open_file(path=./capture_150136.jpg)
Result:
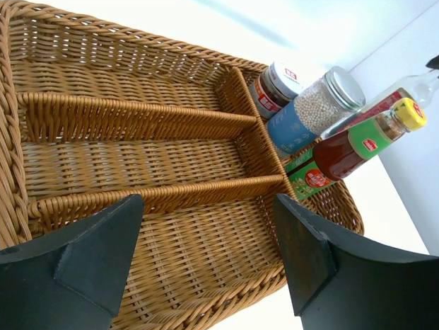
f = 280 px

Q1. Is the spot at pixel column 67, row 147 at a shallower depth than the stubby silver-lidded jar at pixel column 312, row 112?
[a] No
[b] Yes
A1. b

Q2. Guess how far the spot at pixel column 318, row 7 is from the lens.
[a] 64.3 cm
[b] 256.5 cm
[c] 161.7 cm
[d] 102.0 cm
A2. a

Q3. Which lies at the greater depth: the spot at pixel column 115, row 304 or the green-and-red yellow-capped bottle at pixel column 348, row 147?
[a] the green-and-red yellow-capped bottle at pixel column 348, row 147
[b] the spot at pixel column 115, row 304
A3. a

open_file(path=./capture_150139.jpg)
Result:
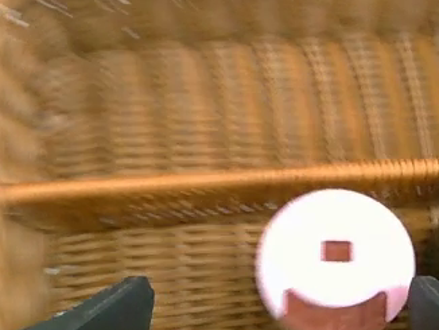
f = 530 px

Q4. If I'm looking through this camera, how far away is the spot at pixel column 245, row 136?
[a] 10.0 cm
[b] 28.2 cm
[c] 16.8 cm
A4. b

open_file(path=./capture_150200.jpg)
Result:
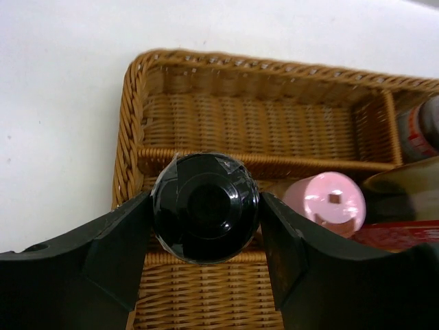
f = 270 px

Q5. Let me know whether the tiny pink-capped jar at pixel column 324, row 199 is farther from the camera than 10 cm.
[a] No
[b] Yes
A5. b

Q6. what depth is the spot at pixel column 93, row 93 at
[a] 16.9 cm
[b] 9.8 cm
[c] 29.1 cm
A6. c

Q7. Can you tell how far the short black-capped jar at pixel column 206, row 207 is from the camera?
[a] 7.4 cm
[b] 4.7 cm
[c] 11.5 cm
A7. c

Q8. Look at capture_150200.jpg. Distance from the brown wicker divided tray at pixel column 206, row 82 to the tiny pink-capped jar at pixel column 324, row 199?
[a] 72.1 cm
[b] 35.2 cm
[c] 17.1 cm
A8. c

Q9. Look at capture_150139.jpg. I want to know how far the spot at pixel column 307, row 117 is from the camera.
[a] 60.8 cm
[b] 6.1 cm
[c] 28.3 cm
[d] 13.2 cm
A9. c

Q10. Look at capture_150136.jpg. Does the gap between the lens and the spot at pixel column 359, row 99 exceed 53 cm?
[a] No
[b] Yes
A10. a

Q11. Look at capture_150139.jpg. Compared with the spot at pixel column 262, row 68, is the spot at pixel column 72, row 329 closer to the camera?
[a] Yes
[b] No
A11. a

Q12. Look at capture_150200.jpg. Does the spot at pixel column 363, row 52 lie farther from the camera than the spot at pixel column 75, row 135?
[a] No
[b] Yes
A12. b

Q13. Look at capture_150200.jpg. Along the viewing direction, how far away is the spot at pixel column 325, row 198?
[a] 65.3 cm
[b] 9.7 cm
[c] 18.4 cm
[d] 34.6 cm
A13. c

